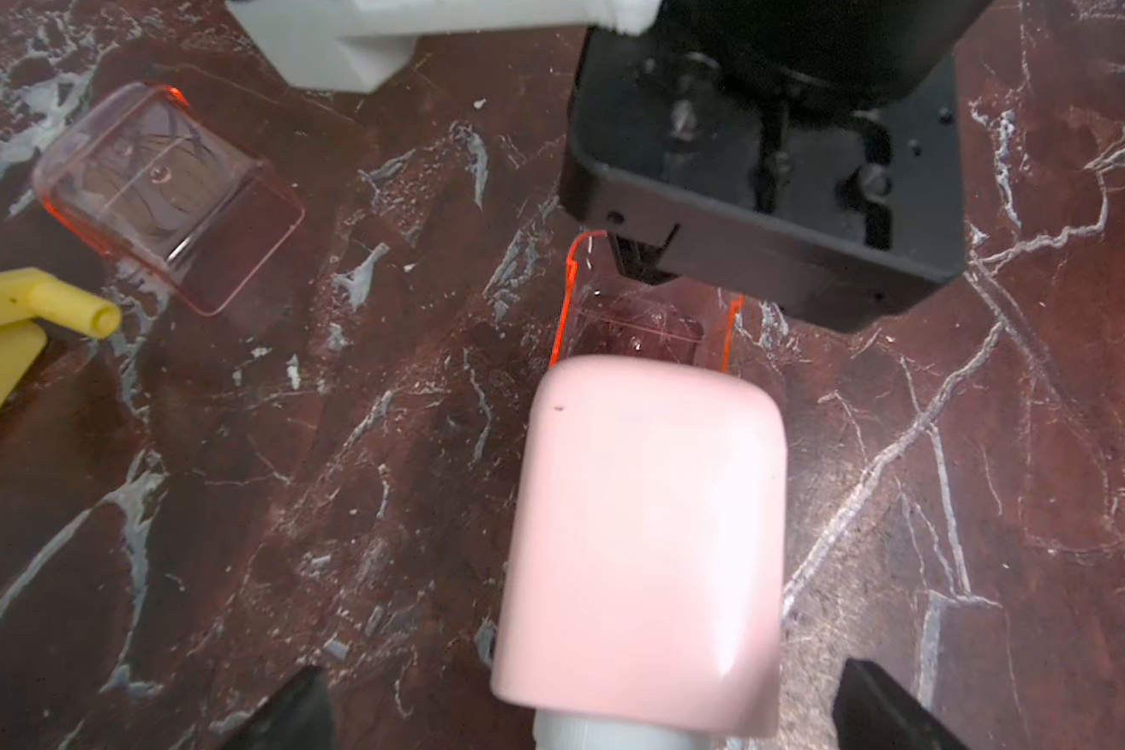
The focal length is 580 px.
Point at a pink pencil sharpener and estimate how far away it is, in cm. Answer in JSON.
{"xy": [645, 543], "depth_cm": 10.8}
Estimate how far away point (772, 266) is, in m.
0.095
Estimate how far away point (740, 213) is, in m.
0.086
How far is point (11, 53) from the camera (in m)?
0.229
